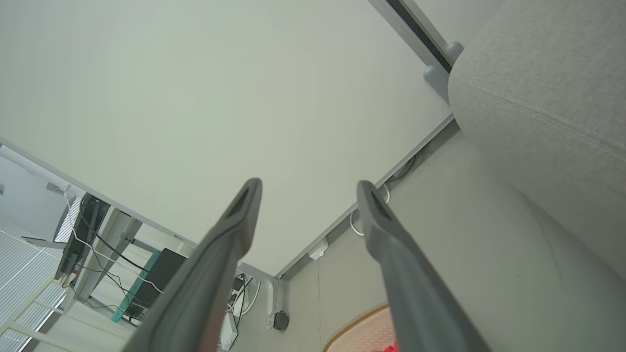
Tell me the distance from the viewpoint to the seat at (548, 97). 0.217 m
Tell me the distance from the viewpoint to the point at (87, 52). 0.589 m
Tell me the distance from the viewpoint to the point at (326, 185). 0.823 m
Tell me the distance from the viewpoint to the point at (392, 43). 0.623 m
Tell me the distance from the viewpoint to the point at (480, 73). 0.319 m
Tell me the distance from the viewpoint to the point at (420, 105). 0.708 m
Please tell me the depth of the point at (167, 136) as seen from the camera. 0.712 m
In this picture, how far from the camera is the point at (424, 101)? 0.702 m
